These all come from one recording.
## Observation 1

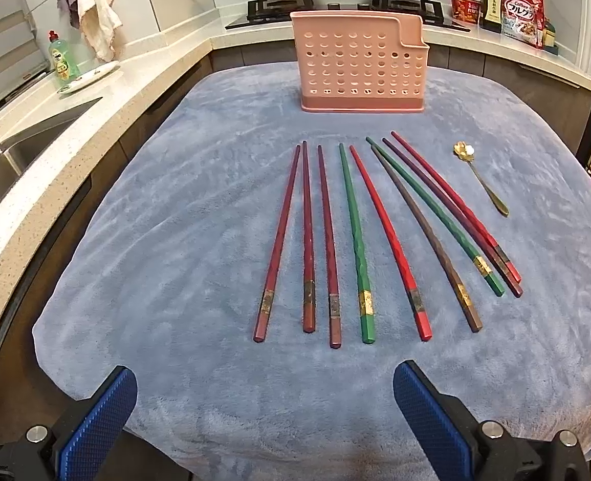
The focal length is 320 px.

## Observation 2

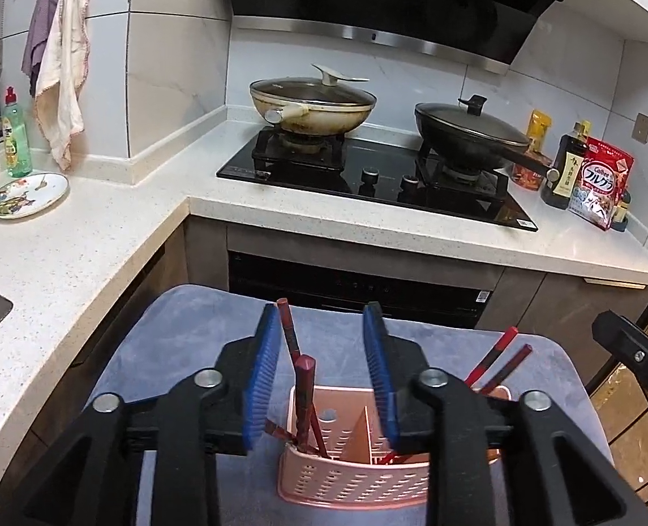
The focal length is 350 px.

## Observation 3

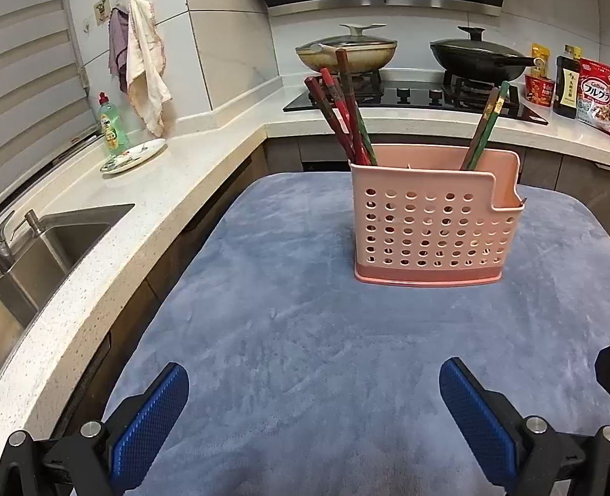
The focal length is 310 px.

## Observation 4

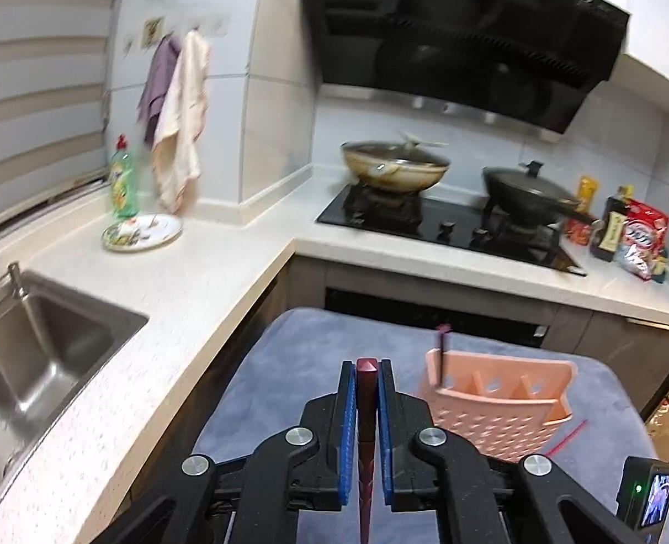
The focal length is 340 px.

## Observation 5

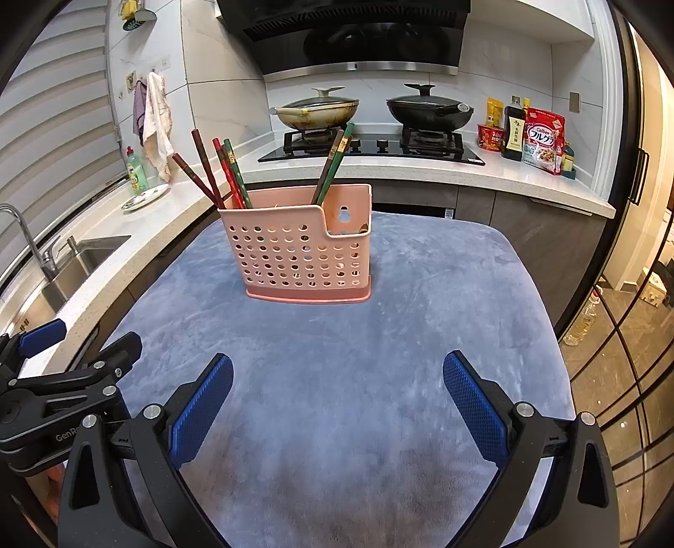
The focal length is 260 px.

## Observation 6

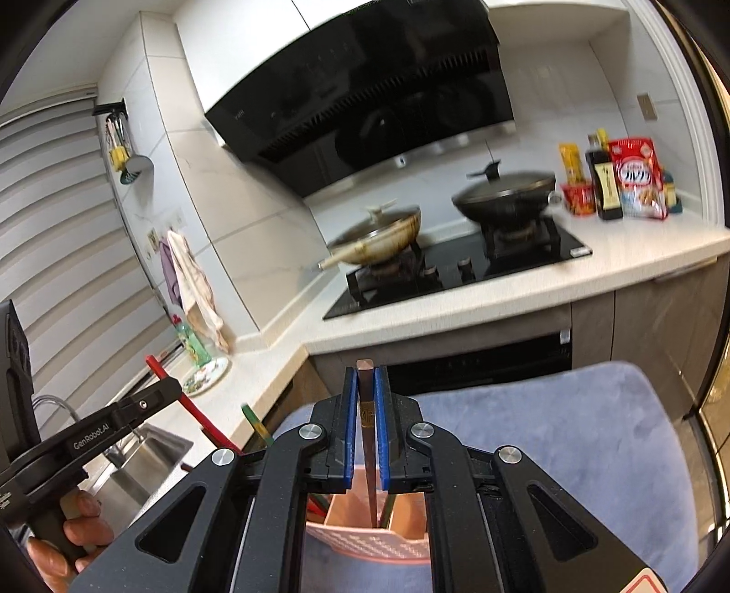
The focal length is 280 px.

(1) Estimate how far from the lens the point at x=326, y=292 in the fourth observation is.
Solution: 32.8 inches
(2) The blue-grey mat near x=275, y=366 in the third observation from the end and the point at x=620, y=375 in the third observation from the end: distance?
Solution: 40.8 inches
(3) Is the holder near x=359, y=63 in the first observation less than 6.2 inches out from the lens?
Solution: no
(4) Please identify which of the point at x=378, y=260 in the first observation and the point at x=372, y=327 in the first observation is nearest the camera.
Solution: the point at x=372, y=327 in the first observation
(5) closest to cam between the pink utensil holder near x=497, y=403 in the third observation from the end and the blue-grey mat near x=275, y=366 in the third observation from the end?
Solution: the pink utensil holder
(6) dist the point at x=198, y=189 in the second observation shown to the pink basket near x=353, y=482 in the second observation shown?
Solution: 23.5 inches
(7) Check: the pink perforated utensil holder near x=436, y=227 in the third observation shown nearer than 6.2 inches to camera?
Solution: no
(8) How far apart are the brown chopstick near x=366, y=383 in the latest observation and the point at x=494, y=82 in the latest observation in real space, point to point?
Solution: 37.6 inches
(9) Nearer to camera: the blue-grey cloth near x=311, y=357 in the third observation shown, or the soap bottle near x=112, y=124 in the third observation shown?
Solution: the blue-grey cloth
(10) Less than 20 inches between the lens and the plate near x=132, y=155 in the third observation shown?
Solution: no
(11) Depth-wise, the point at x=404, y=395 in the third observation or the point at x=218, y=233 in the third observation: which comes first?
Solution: the point at x=404, y=395 in the third observation
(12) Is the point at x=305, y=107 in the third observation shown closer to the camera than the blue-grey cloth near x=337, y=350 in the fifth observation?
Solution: no
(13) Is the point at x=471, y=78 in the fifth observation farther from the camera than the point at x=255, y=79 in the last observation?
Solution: yes
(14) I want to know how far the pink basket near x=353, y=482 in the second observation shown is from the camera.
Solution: 9.3 inches
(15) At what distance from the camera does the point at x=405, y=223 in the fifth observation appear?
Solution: 20.2 inches
